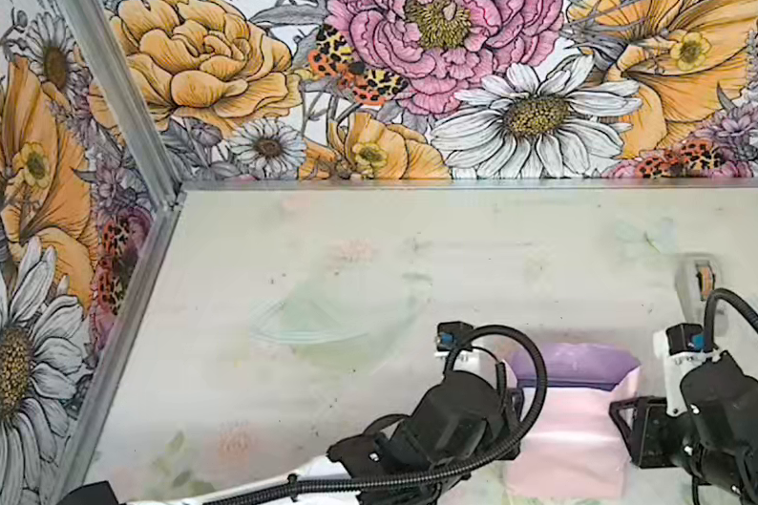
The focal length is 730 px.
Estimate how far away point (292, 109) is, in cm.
117.1
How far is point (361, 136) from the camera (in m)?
1.219
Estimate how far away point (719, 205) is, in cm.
123.2
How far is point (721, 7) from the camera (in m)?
1.032
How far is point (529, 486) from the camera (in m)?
0.875
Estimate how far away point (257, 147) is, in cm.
123.2
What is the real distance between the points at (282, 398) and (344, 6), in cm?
55.7
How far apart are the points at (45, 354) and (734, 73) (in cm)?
105.3
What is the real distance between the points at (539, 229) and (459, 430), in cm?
61.5
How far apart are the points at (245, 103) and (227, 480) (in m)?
0.590
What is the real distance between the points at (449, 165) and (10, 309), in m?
0.682
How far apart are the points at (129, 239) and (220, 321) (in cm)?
24.5
